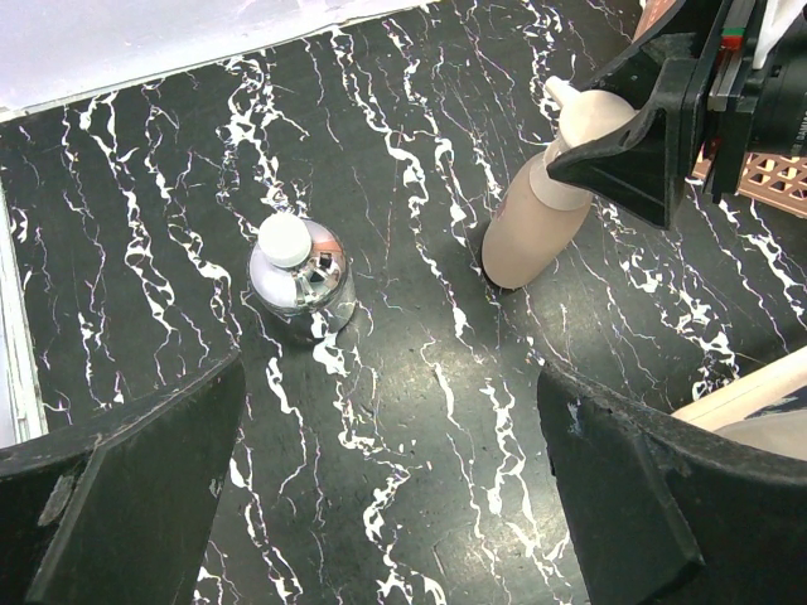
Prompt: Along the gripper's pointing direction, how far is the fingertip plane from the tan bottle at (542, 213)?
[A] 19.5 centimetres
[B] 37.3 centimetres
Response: A

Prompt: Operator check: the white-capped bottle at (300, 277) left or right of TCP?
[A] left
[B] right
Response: A

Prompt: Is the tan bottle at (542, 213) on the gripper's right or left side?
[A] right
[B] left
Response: A

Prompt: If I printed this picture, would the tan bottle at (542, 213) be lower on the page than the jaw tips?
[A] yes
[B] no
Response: B

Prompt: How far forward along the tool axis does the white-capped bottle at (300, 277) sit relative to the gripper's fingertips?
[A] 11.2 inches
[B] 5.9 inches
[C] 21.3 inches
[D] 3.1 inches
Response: B

